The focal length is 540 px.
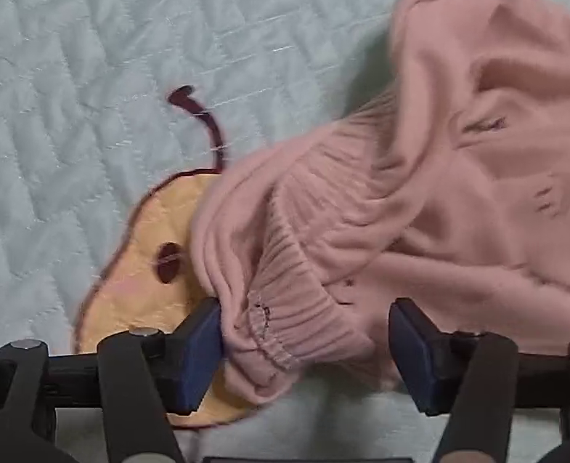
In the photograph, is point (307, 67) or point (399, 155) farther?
point (307, 67)

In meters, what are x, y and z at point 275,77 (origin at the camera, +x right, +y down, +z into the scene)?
(-0.004, -0.059, 0.202)

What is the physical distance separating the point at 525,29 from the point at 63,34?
7.09 inches

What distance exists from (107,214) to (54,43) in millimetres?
73

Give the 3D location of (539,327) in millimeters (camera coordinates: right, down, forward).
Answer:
(81, 32, 159)

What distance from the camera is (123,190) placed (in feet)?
0.602

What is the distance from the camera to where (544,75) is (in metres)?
0.180

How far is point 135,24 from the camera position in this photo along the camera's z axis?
197mm

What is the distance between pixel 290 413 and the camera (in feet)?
0.582

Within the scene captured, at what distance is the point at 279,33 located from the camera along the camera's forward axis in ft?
0.676

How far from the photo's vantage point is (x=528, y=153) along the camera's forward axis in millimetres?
170

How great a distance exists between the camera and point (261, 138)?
0.196m

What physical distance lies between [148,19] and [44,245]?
0.315 feet

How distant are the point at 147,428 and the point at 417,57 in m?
0.145

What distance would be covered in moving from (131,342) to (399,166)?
9.8 cm

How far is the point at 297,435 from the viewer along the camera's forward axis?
17.6 cm

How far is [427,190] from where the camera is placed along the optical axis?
16.2cm

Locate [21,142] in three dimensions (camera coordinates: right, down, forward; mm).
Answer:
(-97, -31, 180)

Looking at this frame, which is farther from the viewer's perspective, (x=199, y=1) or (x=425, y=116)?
(x=199, y=1)

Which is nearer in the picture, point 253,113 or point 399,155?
point 399,155

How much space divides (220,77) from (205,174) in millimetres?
39
